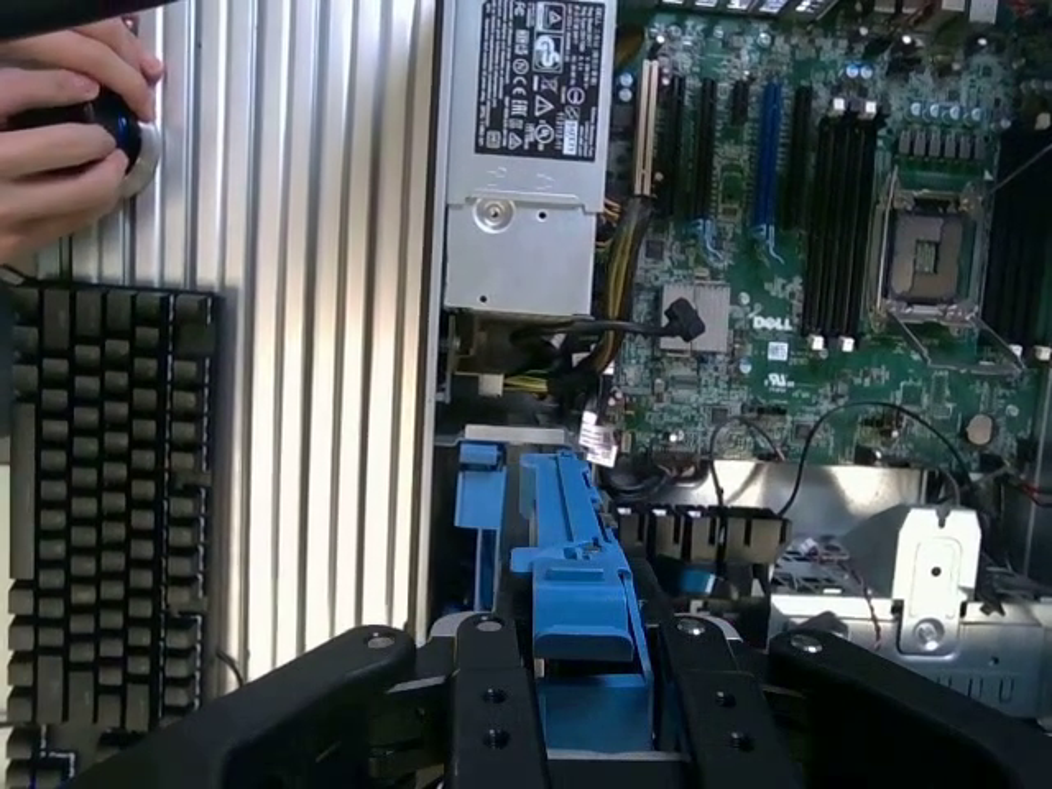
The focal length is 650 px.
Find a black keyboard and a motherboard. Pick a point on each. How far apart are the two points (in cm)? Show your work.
Black keyboard: at (115, 362), depth ~ 40.5 cm
Motherboard: at (848, 226), depth ~ 42.5 cm
Difference in the image plane ~ 48.2 cm
Depth difference = 42.5 - 40.5 = 2.0 cm
Distance = sqrt(difference in the image plane**2 + depth difference**2) = sqrt(48.2**2 + 2.0**2) = 48.2 cm
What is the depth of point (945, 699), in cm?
8.8
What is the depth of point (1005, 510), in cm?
45.0
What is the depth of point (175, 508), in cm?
41.1
